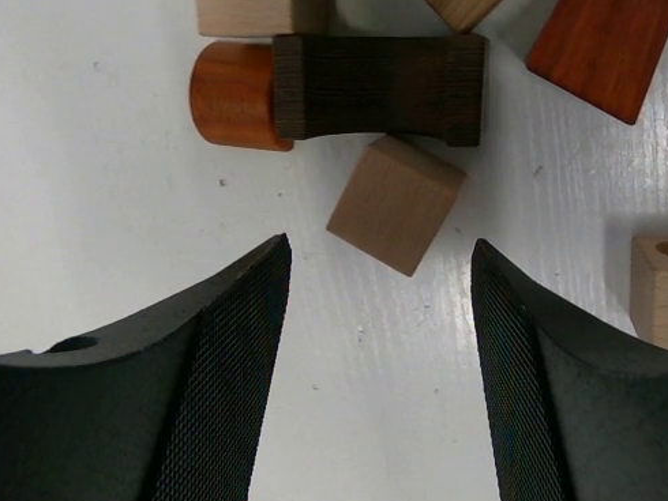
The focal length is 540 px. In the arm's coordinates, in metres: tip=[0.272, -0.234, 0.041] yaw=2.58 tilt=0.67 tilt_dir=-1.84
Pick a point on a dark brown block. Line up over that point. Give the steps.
Dark brown block: at (378, 89)
Where the gripper would land: (386, 239)
Offset right in the image ~ -0.007 m
Offset up in the image ~ 0.043 m
Image right, in the arm's axes = (cos(yaw), sin(yaw)) = (cos(2.58), sin(2.58)) = (-0.846, 0.533)
Image up, in the arm's axes = (-sin(yaw), cos(yaw)) = (-0.533, -0.846)
Move = offset right * image right + offset up * image up = -0.007 * (-0.846, 0.533) + 0.043 * (-0.533, -0.846) = (-0.017, -0.040) m
Goal = tip + move = (0.272, -0.234) + (-0.017, -0.040) = (0.255, -0.274) m
Distance to move = sqrt((-0.017)**2 + (-0.040)**2) = 0.043 m
Lined up already (within 0.02 m)? 0.043 >= 0.02, so no
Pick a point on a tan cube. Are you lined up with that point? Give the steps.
Tan cube: at (396, 203)
Where the gripper would land: (386, 239)
Offset right in the image ~ 0.003 m
Offset up in the image ~ 0.012 m
Image right, in the arm's axes = (cos(yaw), sin(yaw)) = (cos(2.58), sin(2.58)) = (-0.846, 0.533)
Image up, in the arm's axes = (-sin(yaw), cos(yaw)) = (-0.533, -0.846)
Move = offset right * image right + offset up * image up = 0.003 * (-0.846, 0.533) + 0.012 * (-0.533, -0.846) = (-0.009, -0.009) m
Goal = tip + move = (0.272, -0.234) + (-0.009, -0.009) = (0.263, -0.243) m
Distance to move = sqrt((-0.009)**2 + (-0.009)**2) = 0.013 m
Lined up (within 0.02 m)? 0.013 < 0.02, so yes
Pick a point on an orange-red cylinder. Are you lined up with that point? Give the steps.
Orange-red cylinder: at (233, 97)
Where the gripper would land: (386, 239)
Offset right in the image ~ -0.052 m
Offset up in the image ~ 0.040 m
Image right, in the arm's axes = (cos(yaw), sin(yaw)) = (cos(2.58), sin(2.58)) = (-0.846, 0.533)
Image up, in the arm's axes = (-sin(yaw), cos(yaw)) = (-0.533, -0.846)
Move = offset right * image right + offset up * image up = -0.052 * (-0.846, 0.533) + 0.040 * (-0.533, -0.846) = (0.023, -0.062) m
Goal = tip + move = (0.272, -0.234) + (0.023, -0.062) = (0.295, -0.296) m
Distance to move = sqrt(0.023**2 + (-0.062)**2) = 0.066 m
Lined up (within 0.02 m)? 0.066 >= 0.02, so no
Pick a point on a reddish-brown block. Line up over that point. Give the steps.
Reddish-brown block: at (605, 27)
Where the gripper would land: (386, 239)
Offset right in the image ~ 0.057 m
Offset up in the image ~ 0.060 m
Image right, in the arm's axes = (cos(yaw), sin(yaw)) = (cos(2.58), sin(2.58)) = (-0.846, 0.533)
Image up, in the arm's axes = (-sin(yaw), cos(yaw)) = (-0.533, -0.846)
Move = offset right * image right + offset up * image up = 0.057 * (-0.846, 0.533) + 0.060 * (-0.533, -0.846) = (-0.080, -0.020) m
Goal = tip + move = (0.272, -0.234) + (-0.080, -0.020) = (0.192, -0.254) m
Distance to move = sqrt((-0.080)**2 + (-0.020)**2) = 0.082 m
Lined up already (within 0.02 m)? 0.082 >= 0.02, so no
